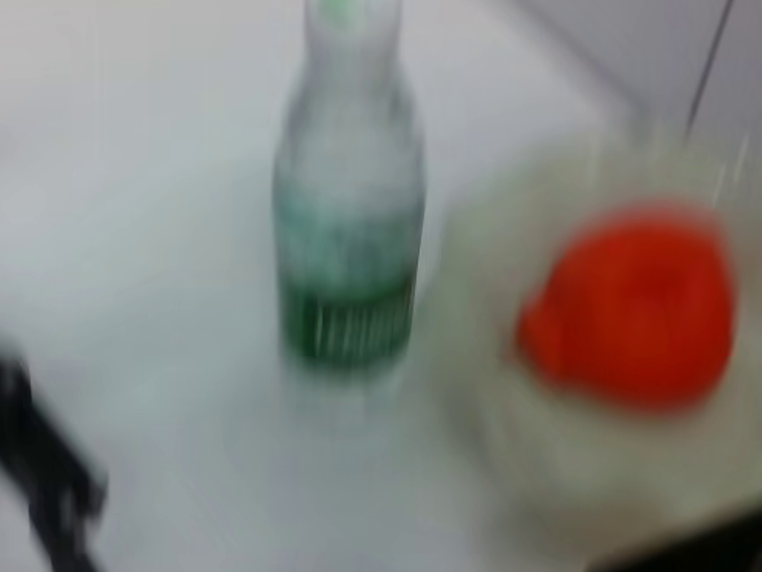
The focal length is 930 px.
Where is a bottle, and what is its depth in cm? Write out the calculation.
Pixel: (349, 224)
Edges: (273, 178), (424, 178)
Apparent span = 424 - 273 = 151 px
Actual span ~ 5.7 cm
Distance = focal length * actual span / apparent span = 930 * 5.7 / 151 = 35.1 cm
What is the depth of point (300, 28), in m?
0.63
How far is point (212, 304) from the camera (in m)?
0.47
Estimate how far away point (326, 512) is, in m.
0.39
